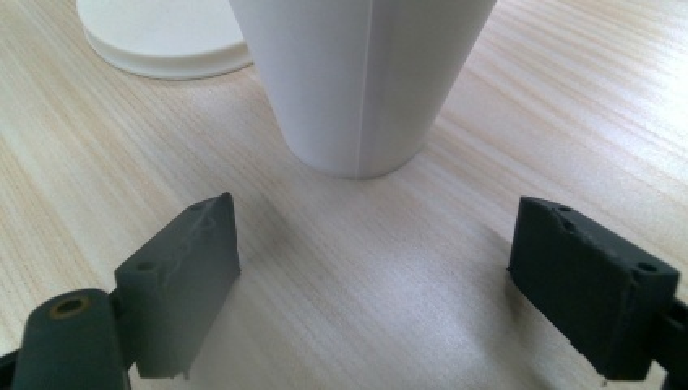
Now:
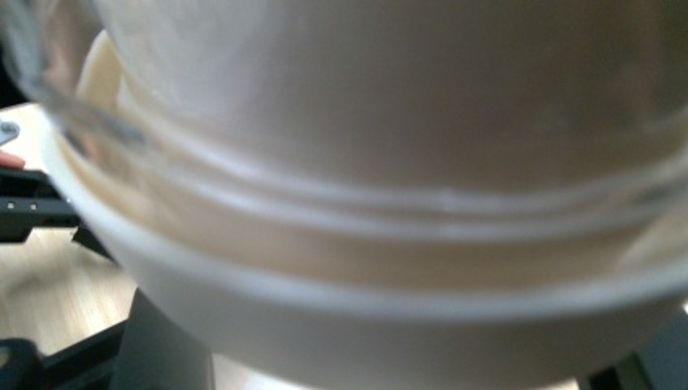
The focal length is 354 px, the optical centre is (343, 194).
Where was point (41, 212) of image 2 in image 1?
moved
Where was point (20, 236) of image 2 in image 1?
moved
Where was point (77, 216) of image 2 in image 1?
out of view
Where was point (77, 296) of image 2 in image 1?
out of view
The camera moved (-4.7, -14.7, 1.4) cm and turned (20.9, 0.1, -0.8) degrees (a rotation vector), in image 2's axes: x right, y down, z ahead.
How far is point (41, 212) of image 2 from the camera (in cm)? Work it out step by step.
In image 1: it moved, so can't triangulate
Depth ~ 21.7 cm
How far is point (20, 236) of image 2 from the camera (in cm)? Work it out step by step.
In image 1: it moved, so can't triangulate
Depth ~ 21.5 cm
